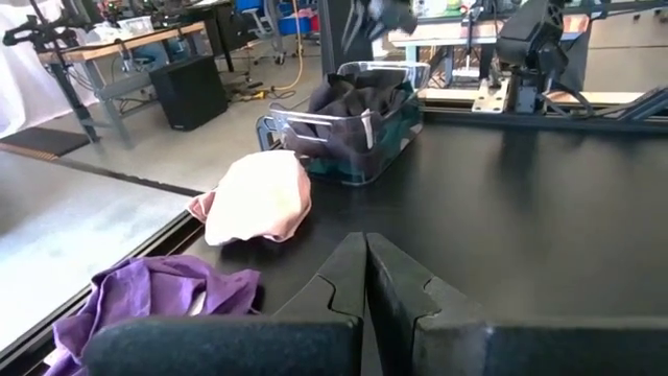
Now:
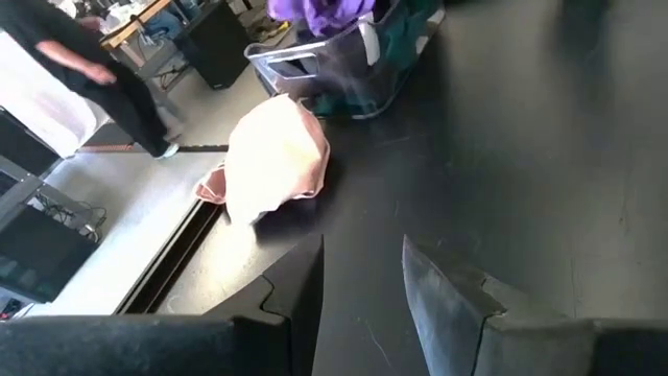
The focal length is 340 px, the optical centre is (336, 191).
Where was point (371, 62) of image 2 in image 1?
[369, 144]
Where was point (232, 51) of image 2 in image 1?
[203, 101]
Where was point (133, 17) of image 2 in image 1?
[117, 40]
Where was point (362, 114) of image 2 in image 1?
[350, 181]
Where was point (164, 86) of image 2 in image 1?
[122, 110]
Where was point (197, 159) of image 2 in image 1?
[131, 189]
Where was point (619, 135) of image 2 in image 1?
[536, 238]
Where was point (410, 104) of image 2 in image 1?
[390, 185]
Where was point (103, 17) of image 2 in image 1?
[86, 30]
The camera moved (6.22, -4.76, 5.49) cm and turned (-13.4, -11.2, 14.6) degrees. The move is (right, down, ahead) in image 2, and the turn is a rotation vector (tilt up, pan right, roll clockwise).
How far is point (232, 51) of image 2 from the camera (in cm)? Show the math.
Same point in image 1: (203, 101)
Lens distortion: small
With the camera's turn undone = (203, 101) rotated by (13.4, 11.2, -14.6) degrees = (239, 49)
Disparity in x = 239 − 232 = 7 px, too small to triangulate
Depth by eye ≈ 337.8 cm
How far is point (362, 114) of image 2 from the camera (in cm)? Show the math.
Same point in image 1: (350, 181)
Lens distortion: small
With the camera's turn undone = (350, 181) rotated by (13.4, 11.2, -14.6) degrees = (406, 86)
Disparity in x = 406 − 362 = 44 px
Pixels from centre = 406 − 336 = 70 px
Depth = (focal length × move right − pixels from centre × move ahead) ÷ disparity = (340 × 6.22 − 70 × 5.49) ÷ 44 = (2114.8 − 384.3) ÷ 44 = 1730.5 ÷ 44 = 39.3 cm
